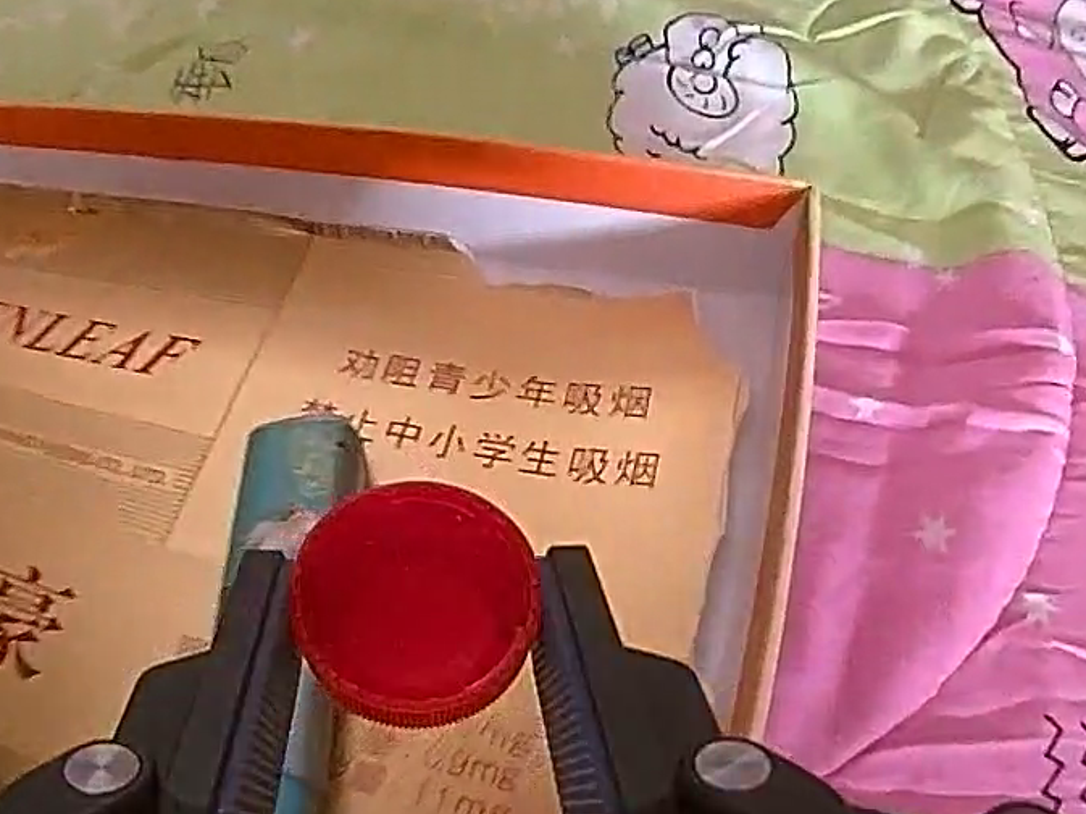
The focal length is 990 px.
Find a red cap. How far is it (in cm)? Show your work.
Pixel: (417, 582)
Opposite edges: (414, 482), (414, 725)
Size in pixels = 725 − 482 = 243 px
True size ≈ 3.0 cm
Depth = focal length × true size ÷ size in pixels = 990 × 3.0 ÷ 243 = 12.2 cm
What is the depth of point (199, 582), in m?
0.181
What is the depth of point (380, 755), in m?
0.155
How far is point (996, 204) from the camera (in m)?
0.206
